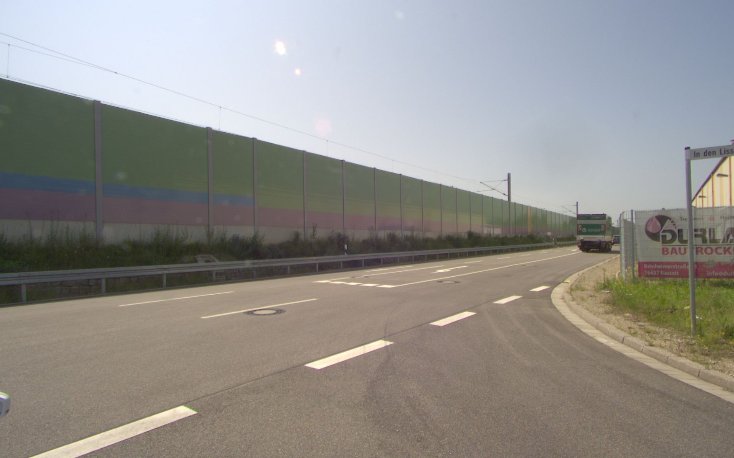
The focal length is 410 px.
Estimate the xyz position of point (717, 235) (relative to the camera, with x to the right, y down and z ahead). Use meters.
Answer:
(8.81, 0.16, 10.16)

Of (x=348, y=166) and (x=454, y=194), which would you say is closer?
(x=348, y=166)

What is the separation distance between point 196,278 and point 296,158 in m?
10.6

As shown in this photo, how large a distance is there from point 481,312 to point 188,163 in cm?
1588

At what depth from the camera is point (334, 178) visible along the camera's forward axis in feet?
90.7

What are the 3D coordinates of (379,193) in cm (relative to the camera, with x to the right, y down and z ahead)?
(95, -266, 3177)

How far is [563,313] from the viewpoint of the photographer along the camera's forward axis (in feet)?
27.8

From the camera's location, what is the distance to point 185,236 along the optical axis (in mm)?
18674

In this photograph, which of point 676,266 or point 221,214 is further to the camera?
point 221,214

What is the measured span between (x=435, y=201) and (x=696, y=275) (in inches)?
1160

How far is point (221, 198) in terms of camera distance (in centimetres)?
2066

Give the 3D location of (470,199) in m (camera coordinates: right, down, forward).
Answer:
(11.77, -3.21, 46.55)

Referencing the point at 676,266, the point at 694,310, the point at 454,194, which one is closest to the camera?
the point at 694,310

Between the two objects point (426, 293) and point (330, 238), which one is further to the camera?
point (330, 238)

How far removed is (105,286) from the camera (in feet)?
44.1

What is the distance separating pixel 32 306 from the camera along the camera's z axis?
33.2 ft

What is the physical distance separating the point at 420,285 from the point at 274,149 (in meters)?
13.8

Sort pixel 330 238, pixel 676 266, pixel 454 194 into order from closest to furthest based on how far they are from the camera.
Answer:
1. pixel 676 266
2. pixel 330 238
3. pixel 454 194

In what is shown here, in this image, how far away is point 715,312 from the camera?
684cm

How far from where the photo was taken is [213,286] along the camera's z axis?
47.5 feet

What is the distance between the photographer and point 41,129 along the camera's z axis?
48.8 ft

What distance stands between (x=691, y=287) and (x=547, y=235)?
209 ft

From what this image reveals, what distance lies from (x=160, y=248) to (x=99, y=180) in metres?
3.34
